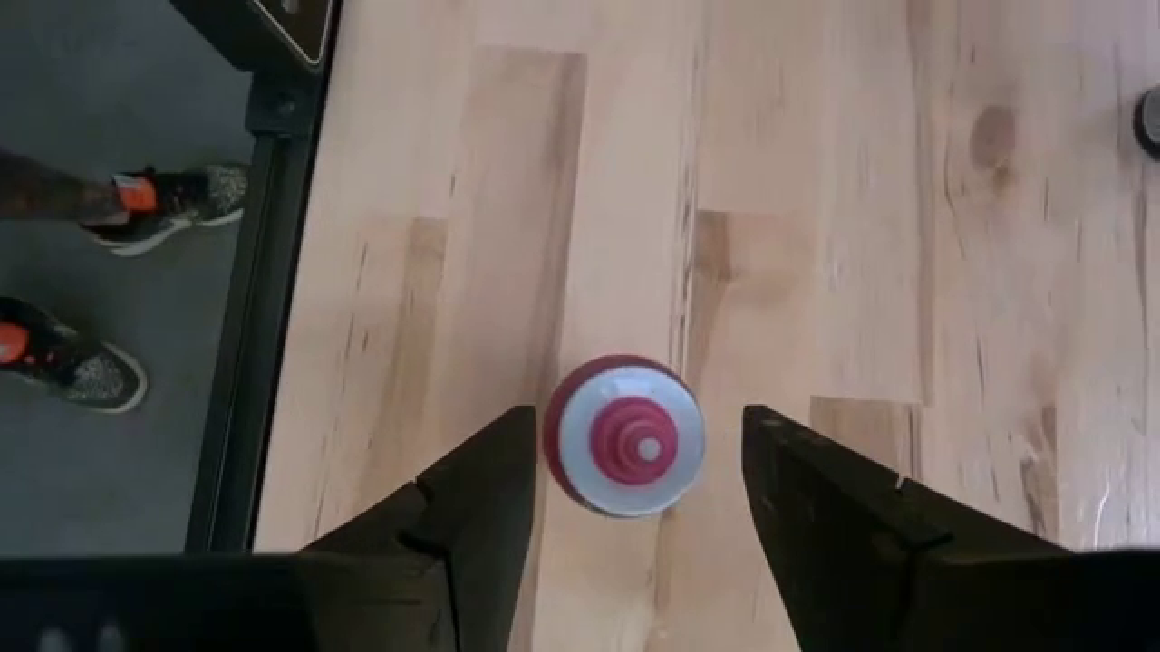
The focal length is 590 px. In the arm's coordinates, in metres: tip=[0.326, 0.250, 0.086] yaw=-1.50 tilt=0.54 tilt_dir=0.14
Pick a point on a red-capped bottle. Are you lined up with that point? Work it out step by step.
Red-capped bottle: pixel (624, 435)
Spot straight below the gripper: (644, 427)
Offset right in the picture ≈ -0.003 m
Offset up in the picture ≈ -0.002 m
Picture right, in the arm's axes = (cos(yaw), sin(yaw)) = (cos(-1.50), sin(-1.50)) = (0.071, -0.997)
Picture up, in the arm's axes = (-sin(yaw), cos(yaw)) = (0.997, 0.071)
Move = offset right * picture right + offset up * picture up = -0.003 * (0.071, -0.997) + (-0.002) * (0.997, 0.071) = (-0.002, 0.003) m
New position = tip + move = (0.326, 0.250) + (-0.002, 0.003) = (0.324, 0.253) m
Distance to move = sqrt((-0.002)^2 + 0.003^2) = 0.004 m
Lined up (within 0.02 m)? 0.004 < 0.02, so yes
